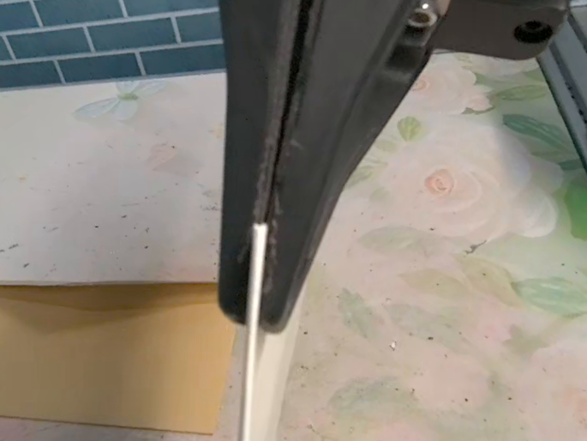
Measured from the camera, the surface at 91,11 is 71 cm away.
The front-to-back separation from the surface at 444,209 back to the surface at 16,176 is 11 cm.
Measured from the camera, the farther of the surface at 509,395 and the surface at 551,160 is the surface at 551,160.
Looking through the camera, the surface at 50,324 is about 43 cm away.
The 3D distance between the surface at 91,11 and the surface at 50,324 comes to 44 cm.
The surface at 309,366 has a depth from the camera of 38 cm.
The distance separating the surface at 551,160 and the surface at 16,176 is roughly 51 cm.
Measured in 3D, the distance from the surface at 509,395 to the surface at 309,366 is 12 cm.
